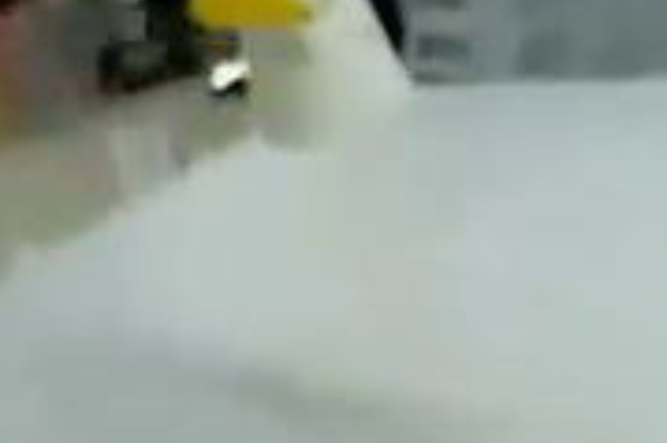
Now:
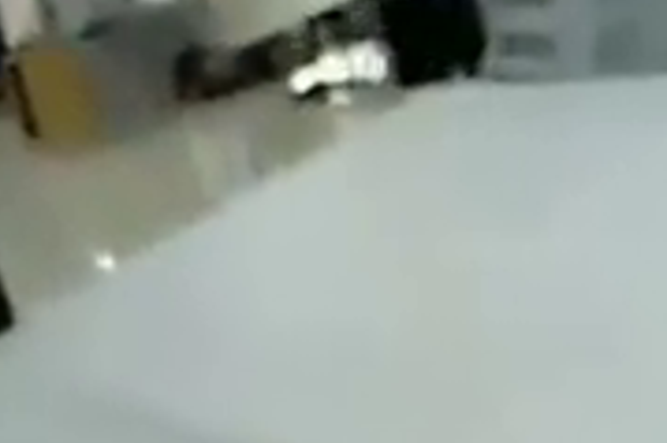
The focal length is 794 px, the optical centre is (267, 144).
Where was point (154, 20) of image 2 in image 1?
[77, 13]
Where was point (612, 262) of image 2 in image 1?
[514, 263]
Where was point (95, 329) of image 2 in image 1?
[13, 321]
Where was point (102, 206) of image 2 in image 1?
[24, 199]
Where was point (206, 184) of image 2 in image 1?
[125, 176]
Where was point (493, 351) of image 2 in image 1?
[391, 350]
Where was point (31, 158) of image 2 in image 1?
out of view
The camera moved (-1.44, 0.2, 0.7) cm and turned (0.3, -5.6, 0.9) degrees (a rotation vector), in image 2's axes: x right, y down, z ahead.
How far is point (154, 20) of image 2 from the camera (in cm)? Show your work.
Same point in image 1: (77, 13)
Lens distortion: small
With the camera's turn undone = (77, 13) rotated by (-0.3, 5.6, -0.9) degrees = (156, 22)
Parallax in x = 156 - 154 = 2 px, too small to triangulate
Depth by eye ~ 558.1 cm
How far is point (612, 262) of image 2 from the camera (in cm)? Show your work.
Same point in image 1: (514, 263)
Lens distortion: too large to triangulate
Depth by eye ~ 58.5 cm
